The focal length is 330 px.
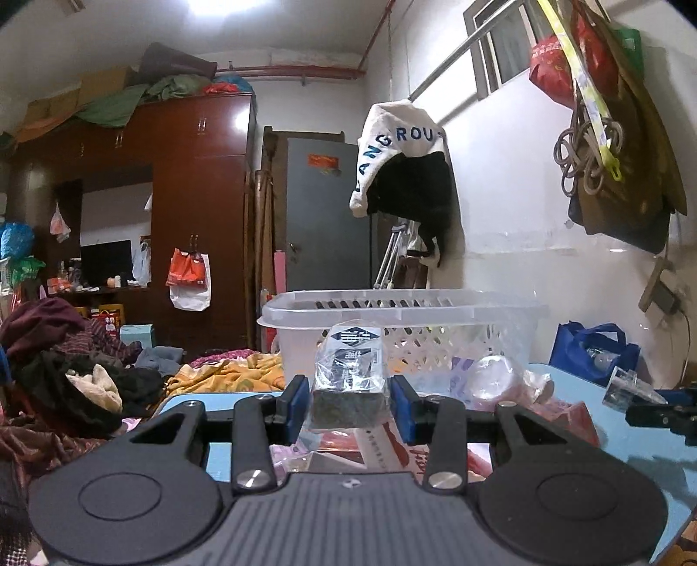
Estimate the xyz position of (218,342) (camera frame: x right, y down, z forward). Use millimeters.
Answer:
(-1011, 262, 2394)

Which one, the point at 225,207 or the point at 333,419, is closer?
the point at 333,419

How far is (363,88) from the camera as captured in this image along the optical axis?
2812mm

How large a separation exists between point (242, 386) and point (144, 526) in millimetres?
1068

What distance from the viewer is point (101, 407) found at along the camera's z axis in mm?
681

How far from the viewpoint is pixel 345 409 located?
0.447 ft

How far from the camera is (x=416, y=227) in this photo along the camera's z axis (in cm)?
147.7

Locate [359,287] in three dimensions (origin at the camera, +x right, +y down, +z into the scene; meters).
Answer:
(0.102, -0.200, 2.933)

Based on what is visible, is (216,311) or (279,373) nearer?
(279,373)

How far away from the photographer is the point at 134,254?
247.7cm

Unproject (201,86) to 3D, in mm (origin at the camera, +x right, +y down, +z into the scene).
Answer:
(-1248, -1901, 2076)

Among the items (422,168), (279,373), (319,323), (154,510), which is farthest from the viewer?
(422,168)

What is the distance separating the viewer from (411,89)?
175.2cm

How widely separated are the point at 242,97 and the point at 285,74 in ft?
2.524

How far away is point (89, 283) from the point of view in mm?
2275

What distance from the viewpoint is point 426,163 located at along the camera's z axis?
4.653 feet

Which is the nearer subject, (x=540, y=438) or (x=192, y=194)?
(x=540, y=438)

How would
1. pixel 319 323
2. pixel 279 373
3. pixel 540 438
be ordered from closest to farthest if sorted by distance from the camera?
pixel 540 438, pixel 319 323, pixel 279 373

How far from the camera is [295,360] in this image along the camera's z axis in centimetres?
27.3

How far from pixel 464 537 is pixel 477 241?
139.3 centimetres

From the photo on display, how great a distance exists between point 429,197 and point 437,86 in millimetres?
724

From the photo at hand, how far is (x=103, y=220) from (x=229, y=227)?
1.534 meters

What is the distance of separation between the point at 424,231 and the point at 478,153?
446mm
